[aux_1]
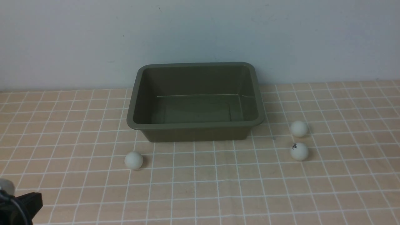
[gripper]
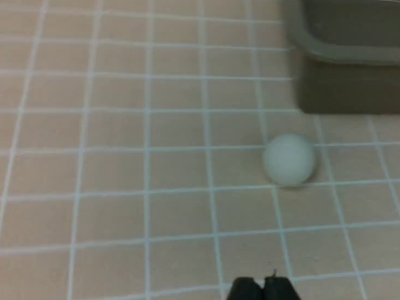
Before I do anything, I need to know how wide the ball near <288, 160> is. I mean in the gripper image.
Approx. 4.1 centimeters
